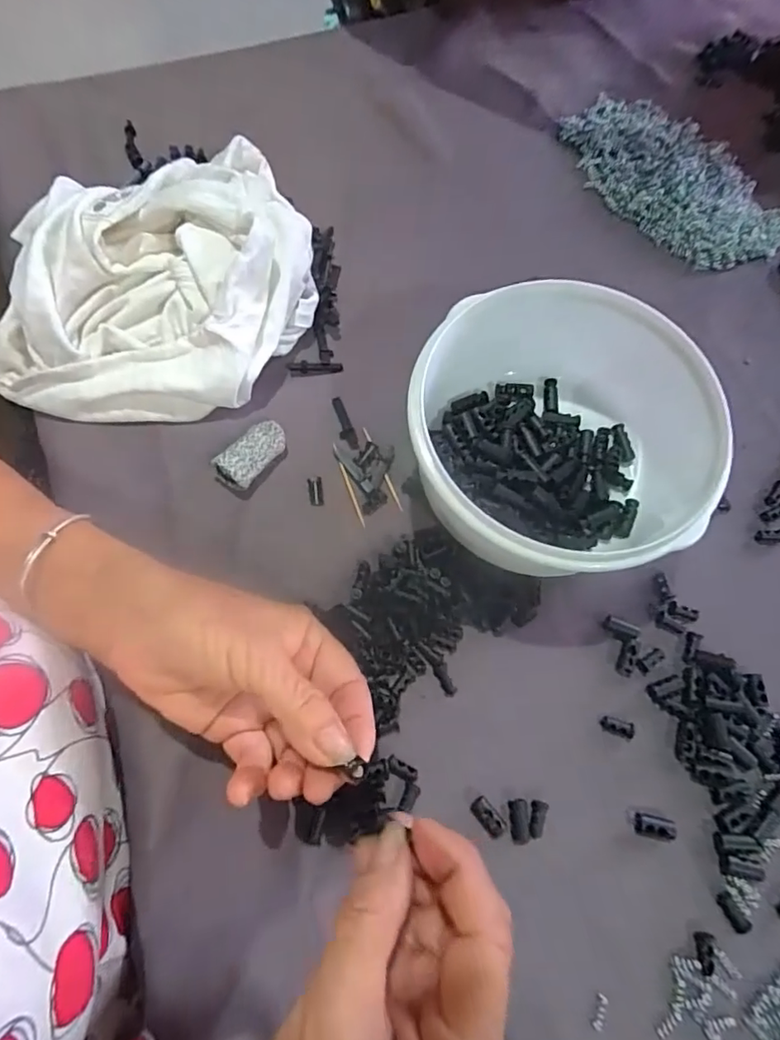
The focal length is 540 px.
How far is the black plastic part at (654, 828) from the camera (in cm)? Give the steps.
Endpoints: (632, 821), (677, 832)
True size ≈ 2.4 cm
Apparent size = √((677 - 632)² + (832 - 821)²) = 46 px
Depth = focal length · true size / apparent size = 540 · 2.4 / 46 = 28.2 cm
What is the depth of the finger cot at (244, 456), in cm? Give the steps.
Endpoints: (222, 481), (283, 429)
True size ≈ 4.9 cm
Apparent size = √((283 - 222)² + (481 - 429)²) = 80 px
Depth = focal length · true size / apparent size = 540 · 4.9 / 80 = 33.1 cm
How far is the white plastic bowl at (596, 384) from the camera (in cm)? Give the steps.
Endpoints: (407, 427), (731, 427)
True size ≈ 18.4 cm
Apparent size = 731 - 407 = 324 px
Depth = focal length · true size / apparent size = 540 · 18.4 / 324 = 30.7 cm
